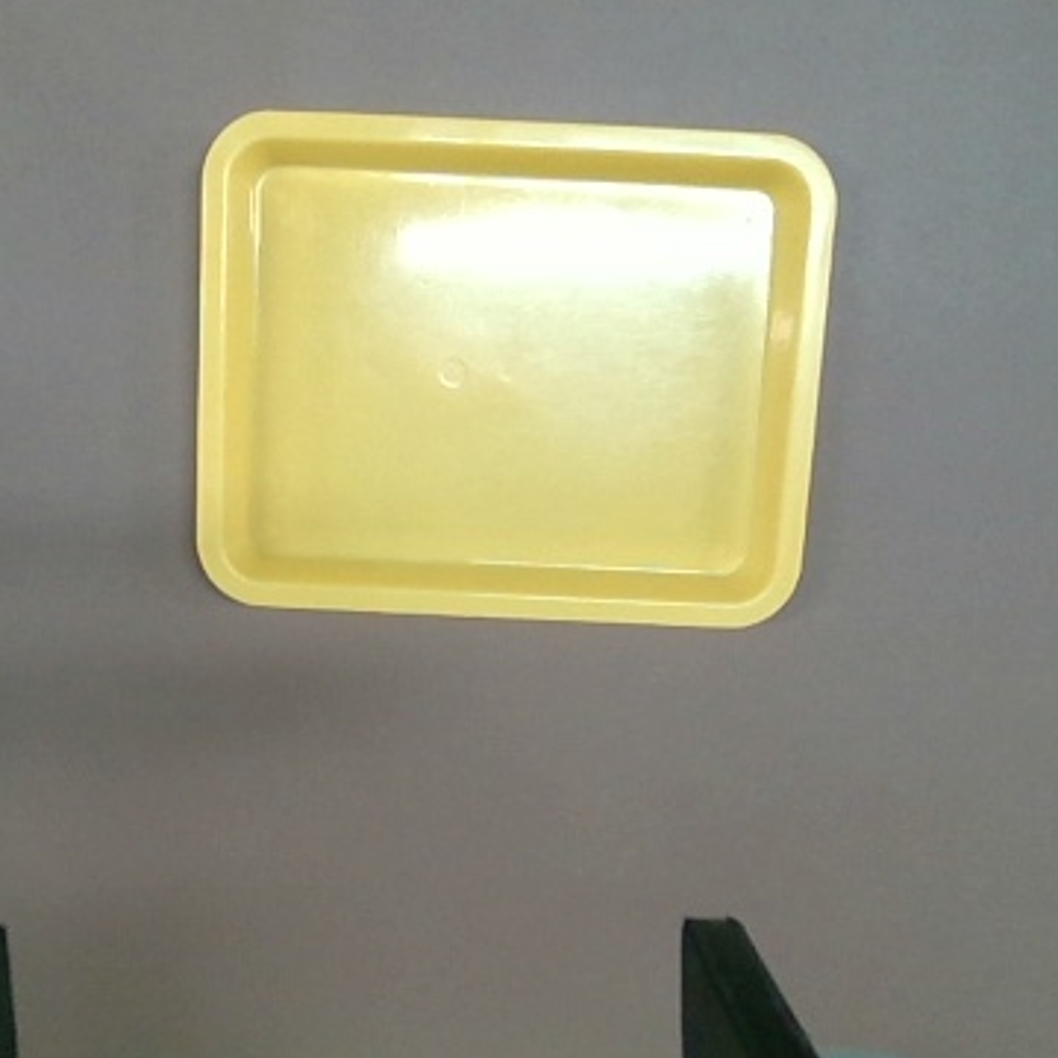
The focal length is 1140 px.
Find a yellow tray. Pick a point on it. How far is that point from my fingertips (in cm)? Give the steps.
Where the fingertips would meet: at (349, 942), depth ≈ 16.4 cm
Yellow tray: at (512, 354), depth ≈ 63.7 cm
Ahead = object depth − fingertip depth = 63.7 − 16.4 = 47.3 cm
Right of the fingertips ≈ 6.0 cm
Down from the fingertips ≈ -15.7 cm
Total distance = √(ahead² + right² + down²) = √(47.3² + 6.0² + (-15.7)²) = 50.2 cm
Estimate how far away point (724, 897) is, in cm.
68.3
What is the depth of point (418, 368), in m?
0.64
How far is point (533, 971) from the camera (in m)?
0.69
